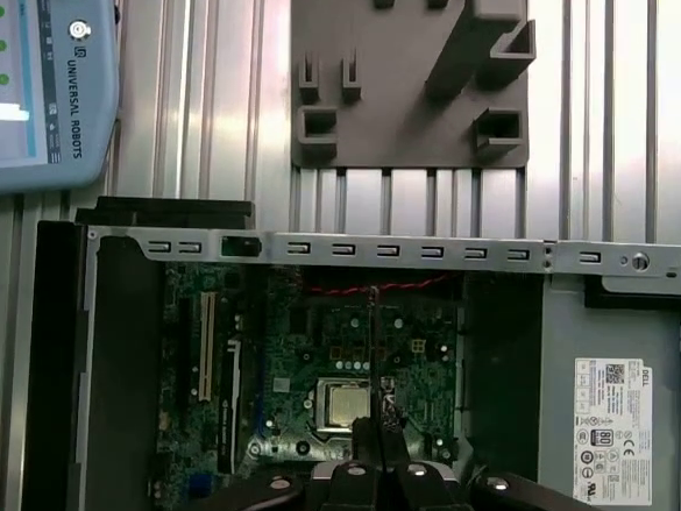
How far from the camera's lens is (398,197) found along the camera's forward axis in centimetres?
39.9

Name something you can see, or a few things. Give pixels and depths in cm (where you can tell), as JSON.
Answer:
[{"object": "processor", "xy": [349, 403], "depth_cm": 37.5}, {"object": "teach pendant", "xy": [34, 72], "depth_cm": 36.8}, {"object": "ram", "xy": [374, 339]}]

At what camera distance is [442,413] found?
0.382m

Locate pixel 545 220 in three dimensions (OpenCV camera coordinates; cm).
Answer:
(18.0, -3.1, 39.9)

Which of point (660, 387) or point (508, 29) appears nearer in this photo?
point (660, 387)

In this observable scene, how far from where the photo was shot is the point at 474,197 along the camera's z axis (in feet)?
1.315

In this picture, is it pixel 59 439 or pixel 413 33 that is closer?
pixel 59 439

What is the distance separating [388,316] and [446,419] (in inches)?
3.92

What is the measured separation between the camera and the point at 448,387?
383mm

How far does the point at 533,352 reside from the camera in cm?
25.2

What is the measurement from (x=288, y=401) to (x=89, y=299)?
19.7 cm

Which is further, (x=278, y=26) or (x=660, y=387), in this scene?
(x=278, y=26)

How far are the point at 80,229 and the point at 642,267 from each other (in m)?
0.285

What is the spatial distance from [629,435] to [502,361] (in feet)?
0.268

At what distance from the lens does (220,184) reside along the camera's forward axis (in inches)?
15.65

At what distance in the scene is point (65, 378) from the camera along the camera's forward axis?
0.225 m

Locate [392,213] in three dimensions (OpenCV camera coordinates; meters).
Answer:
(0.045, -0.036, 0.398)

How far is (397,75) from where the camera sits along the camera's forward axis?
0.397m
